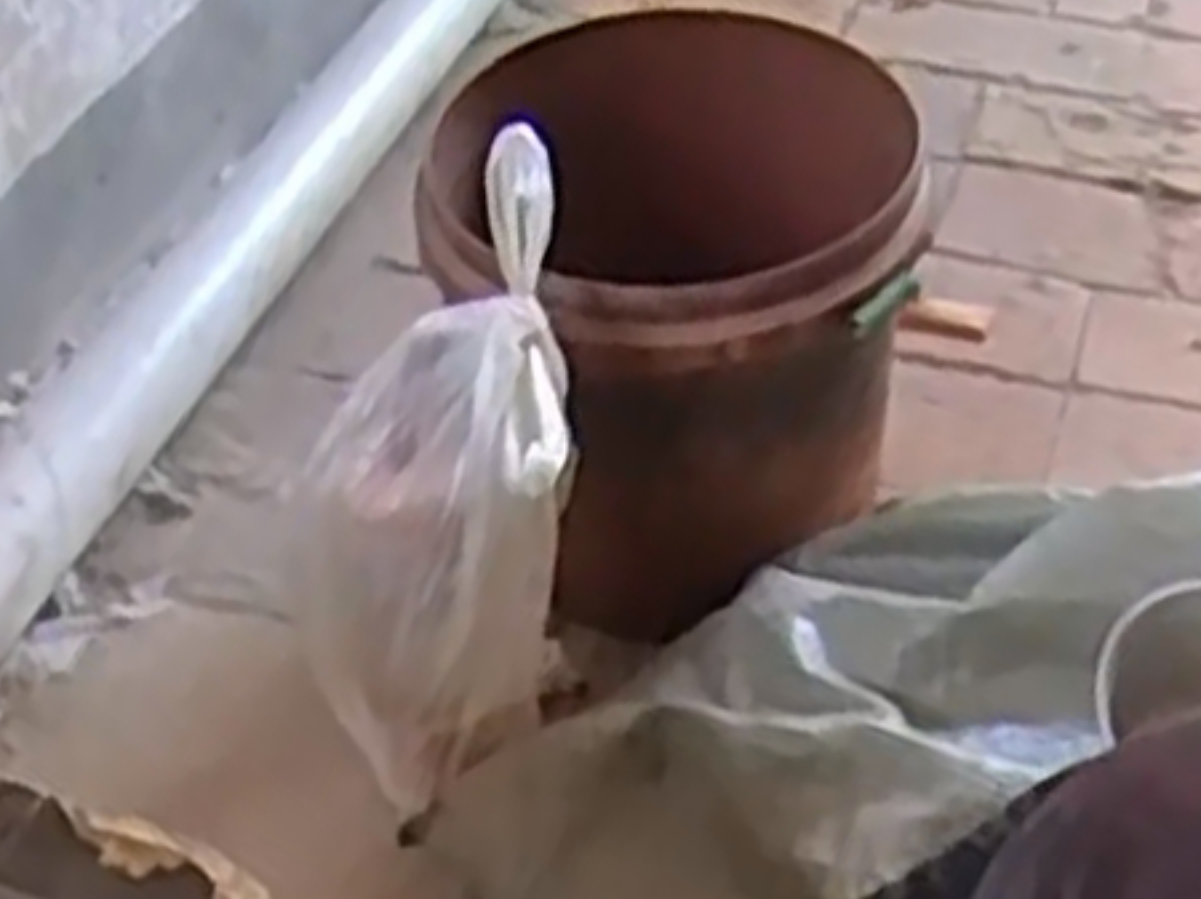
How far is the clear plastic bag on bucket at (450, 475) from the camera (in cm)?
87.5
